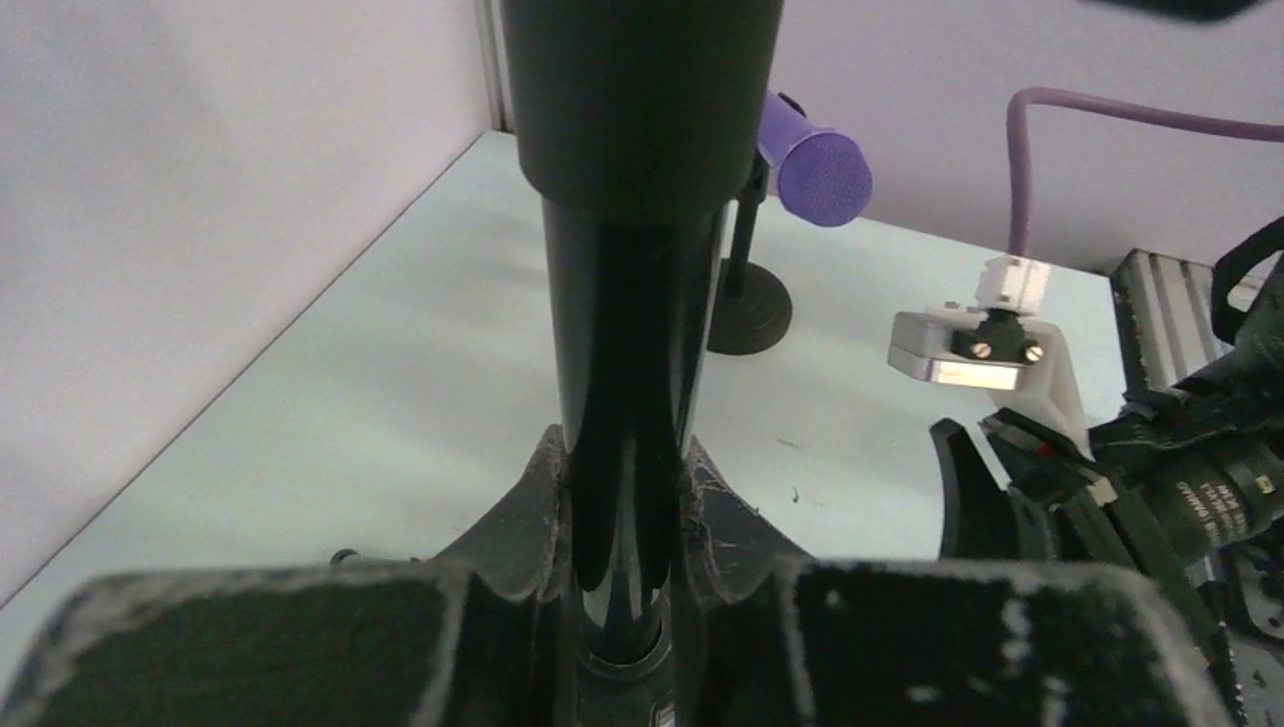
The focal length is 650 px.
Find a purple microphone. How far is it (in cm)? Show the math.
Pixel: (813, 155)
Edge pixels: (784, 205), (829, 129)
Size in the image = √((829 − 784)² + (205 − 129)²) = 88 px
Real size ≈ 4.4 cm
Depth = focal length × real size / size in the image = 650 × 4.4 / 88 = 32.5 cm
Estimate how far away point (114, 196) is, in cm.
39.8
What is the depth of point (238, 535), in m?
0.437
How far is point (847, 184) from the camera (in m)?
0.342
